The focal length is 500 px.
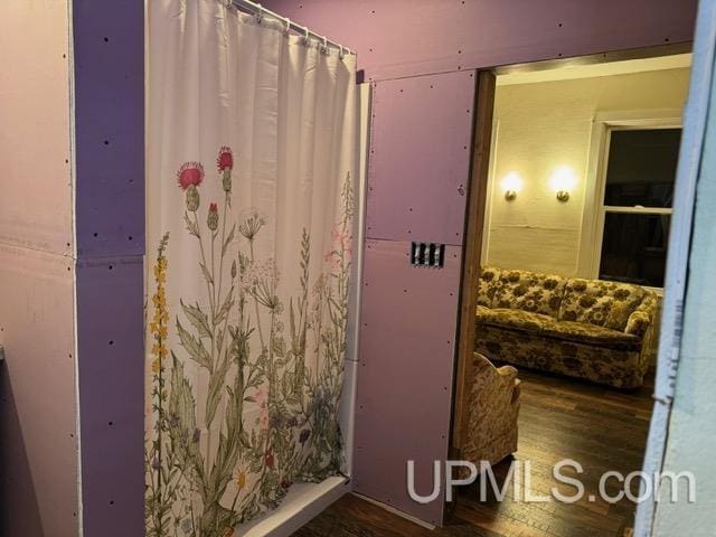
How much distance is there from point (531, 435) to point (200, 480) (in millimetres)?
2319

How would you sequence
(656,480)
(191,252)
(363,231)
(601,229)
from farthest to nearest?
(601,229) > (363,231) > (191,252) > (656,480)

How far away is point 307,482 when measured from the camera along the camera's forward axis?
245 cm

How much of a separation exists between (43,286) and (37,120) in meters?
0.41

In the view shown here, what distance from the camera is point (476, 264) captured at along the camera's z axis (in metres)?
2.20

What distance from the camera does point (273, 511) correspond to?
7.24 feet

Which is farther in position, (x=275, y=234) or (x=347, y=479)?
(x=347, y=479)

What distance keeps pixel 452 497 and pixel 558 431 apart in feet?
4.61

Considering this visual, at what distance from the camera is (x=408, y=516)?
2361mm

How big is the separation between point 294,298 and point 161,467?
849 millimetres

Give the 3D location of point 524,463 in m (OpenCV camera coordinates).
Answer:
(0.99, 1.16, 2.95)

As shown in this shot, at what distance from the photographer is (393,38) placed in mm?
2254

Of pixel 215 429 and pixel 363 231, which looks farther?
pixel 363 231

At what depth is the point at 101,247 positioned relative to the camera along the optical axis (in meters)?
1.21

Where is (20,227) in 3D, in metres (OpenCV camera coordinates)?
(-0.88, -0.11, 1.29)

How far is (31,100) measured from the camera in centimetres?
120

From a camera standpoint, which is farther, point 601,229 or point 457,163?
point 601,229

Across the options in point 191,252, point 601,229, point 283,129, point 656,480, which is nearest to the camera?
point 656,480

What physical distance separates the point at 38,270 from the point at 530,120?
5.20m

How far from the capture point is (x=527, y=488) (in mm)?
2678

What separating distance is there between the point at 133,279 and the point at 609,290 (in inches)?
179

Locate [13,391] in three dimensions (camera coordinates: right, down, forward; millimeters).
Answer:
(-965, 344, 1395)

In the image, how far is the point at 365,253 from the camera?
8.00 ft
